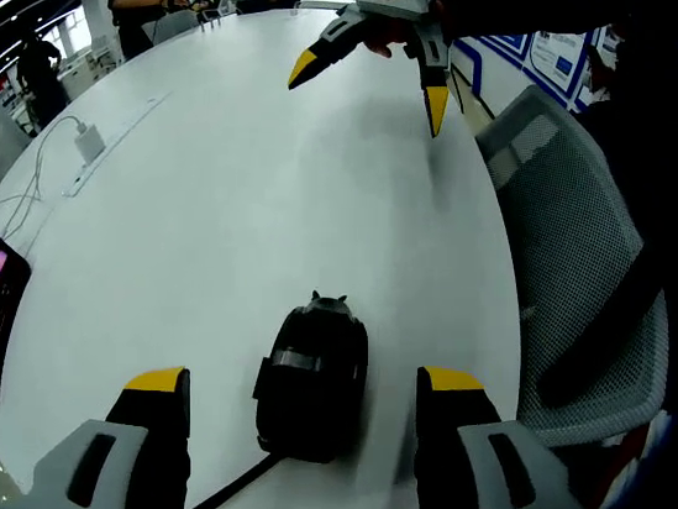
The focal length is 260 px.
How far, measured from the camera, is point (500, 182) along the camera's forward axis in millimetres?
334

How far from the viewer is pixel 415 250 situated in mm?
245

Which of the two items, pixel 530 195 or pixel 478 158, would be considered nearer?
pixel 530 195

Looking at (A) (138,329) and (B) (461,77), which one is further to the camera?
(B) (461,77)

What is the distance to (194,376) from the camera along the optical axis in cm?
16.0

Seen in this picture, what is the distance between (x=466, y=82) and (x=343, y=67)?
11.524 ft

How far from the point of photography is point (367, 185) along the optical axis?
0.908ft

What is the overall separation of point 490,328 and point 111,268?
14.96 inches

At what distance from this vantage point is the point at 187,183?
9.97 inches

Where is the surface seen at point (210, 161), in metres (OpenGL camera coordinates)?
(-0.153, 0.114, -0.274)

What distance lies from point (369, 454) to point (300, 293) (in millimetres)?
141

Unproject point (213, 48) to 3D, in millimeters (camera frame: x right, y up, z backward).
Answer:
(-375, 652, -558)

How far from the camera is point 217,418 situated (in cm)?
14.7

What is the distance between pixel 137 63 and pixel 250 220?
3.336ft

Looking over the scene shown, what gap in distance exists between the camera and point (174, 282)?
0.195 metres

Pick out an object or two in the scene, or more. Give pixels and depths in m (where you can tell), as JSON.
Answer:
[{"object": "tape measure", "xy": [313, 377], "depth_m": 0.094}, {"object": "grey mesh chair", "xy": [578, 235]}]

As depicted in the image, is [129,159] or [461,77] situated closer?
[129,159]

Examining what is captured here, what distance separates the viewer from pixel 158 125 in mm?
316
